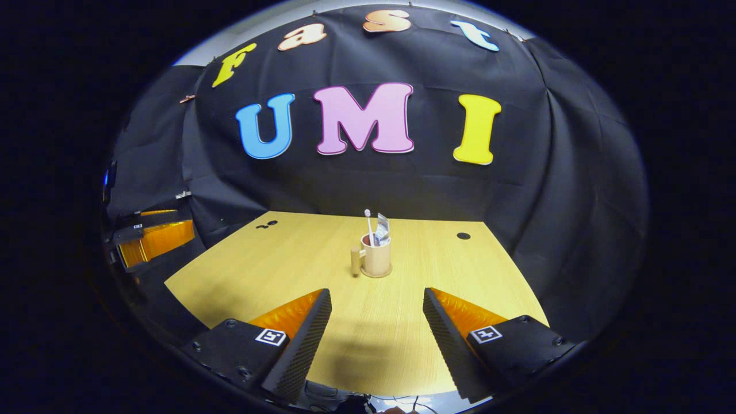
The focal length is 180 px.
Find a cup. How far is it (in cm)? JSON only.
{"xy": [371, 257], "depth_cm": 45.2}
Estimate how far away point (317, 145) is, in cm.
66.3
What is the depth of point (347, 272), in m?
0.48
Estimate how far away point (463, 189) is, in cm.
66.7
